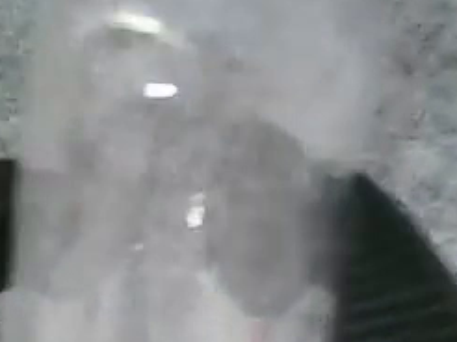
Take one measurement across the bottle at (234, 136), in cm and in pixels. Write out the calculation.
True size ≈ 6.6 cm
Edge pixels: (24, 110), (363, 152)
Apparent size = √((363 − 24)² + (152 − 110)²) = 342 px
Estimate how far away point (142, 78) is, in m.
0.14
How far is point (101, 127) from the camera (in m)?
0.14
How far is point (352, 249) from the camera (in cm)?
11.3
